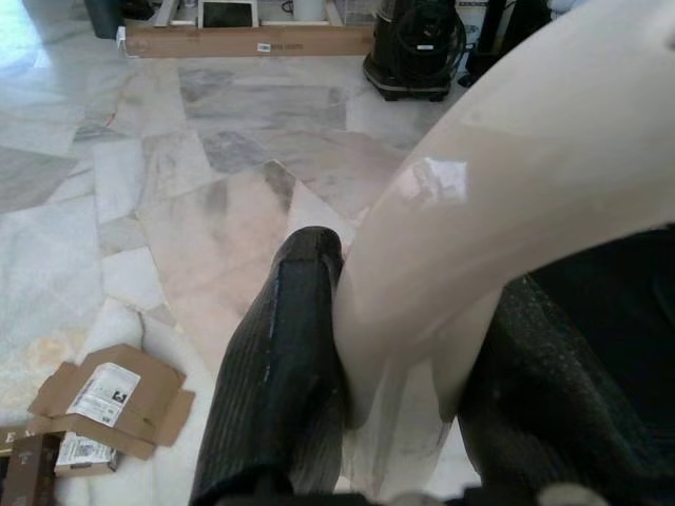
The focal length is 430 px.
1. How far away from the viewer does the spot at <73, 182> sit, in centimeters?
116.3
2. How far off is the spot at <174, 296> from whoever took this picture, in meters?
0.934
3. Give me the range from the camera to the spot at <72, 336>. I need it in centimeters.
86.0
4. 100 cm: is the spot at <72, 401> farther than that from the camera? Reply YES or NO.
NO
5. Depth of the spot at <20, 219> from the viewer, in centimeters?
106.0
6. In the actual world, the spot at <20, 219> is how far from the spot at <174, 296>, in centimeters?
48.4
